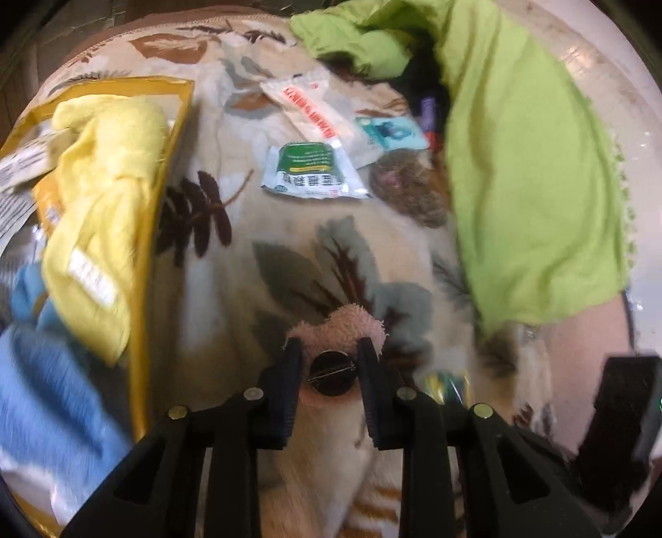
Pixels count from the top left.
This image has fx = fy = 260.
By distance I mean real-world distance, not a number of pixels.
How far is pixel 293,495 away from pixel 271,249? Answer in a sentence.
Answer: Measured in 3D, the distance from pixel 293,495 to pixel 271,249 is 15.4 centimeters.
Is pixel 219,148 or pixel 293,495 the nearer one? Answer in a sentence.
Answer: Weighing pixel 219,148 against pixel 293,495 for camera distance, the nearer is pixel 293,495.
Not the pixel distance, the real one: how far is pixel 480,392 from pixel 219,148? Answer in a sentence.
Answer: Going straight from pixel 480,392 to pixel 219,148 covers 31.9 centimeters.
